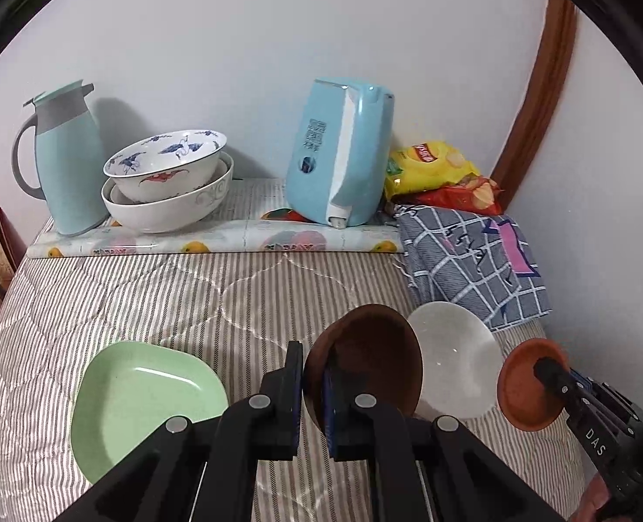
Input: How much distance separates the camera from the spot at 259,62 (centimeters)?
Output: 32.0cm
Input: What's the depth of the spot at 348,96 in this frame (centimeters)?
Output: 25.8cm
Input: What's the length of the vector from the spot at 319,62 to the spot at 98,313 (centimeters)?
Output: 46.9cm
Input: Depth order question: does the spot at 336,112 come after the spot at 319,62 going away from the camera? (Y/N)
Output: N
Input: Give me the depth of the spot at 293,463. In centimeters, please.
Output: 17.7cm
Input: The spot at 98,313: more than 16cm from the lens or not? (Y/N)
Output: Y
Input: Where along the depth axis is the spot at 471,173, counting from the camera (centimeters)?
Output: 38.4cm
